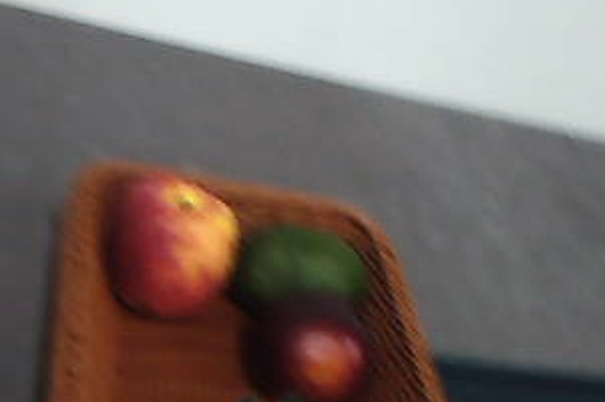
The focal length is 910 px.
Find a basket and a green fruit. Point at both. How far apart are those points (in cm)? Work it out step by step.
Basket: at (143, 388), depth ≈ 46.9 cm
Green fruit: at (286, 262), depth ≈ 51.4 cm
Gap in the image plane ≈ 9.7 cm
Depth gap = 51.4 - 46.9 = 4.5 cm
Total distance = sqrt(gap in the image plane^2 + depth gap^2) = sqrt(9.7^2 + 4.5^2) = 10.7 cm
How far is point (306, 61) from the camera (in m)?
0.842
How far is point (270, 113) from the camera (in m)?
0.767
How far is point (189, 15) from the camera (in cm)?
79.2
